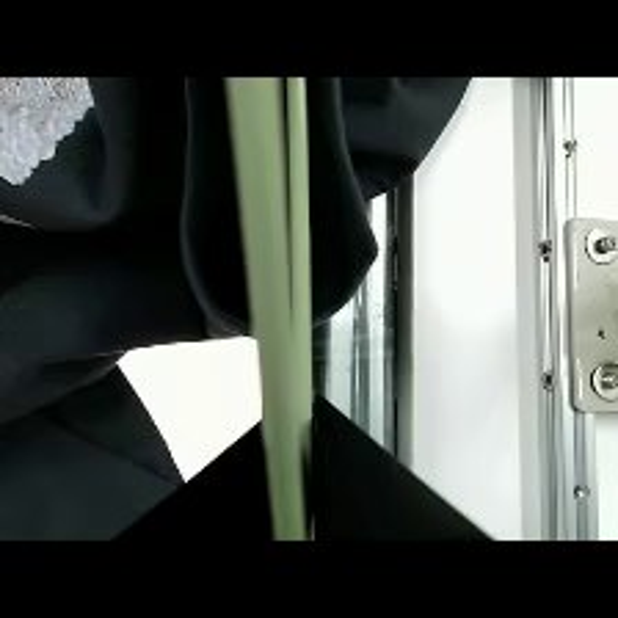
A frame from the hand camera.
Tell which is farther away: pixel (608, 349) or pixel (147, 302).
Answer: pixel (608, 349)
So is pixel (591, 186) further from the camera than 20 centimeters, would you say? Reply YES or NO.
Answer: YES
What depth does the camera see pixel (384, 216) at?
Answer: ~33.5 centimeters
